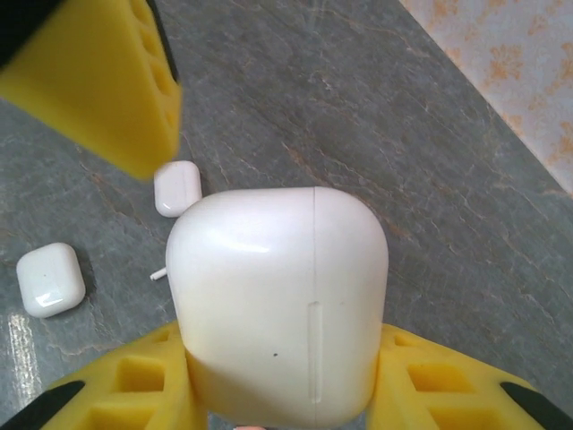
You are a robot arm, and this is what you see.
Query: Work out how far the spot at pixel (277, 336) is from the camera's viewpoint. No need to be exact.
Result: 0.06 m.
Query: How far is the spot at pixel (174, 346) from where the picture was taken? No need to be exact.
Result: 0.08 m.
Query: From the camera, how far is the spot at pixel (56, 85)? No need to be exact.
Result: 0.09 m.
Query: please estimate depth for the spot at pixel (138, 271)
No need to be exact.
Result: 0.32 m.
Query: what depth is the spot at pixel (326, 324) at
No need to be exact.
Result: 0.06 m.
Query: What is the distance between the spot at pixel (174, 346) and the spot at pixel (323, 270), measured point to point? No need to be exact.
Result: 0.04 m.
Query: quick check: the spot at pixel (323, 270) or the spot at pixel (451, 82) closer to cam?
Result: The spot at pixel (323, 270).
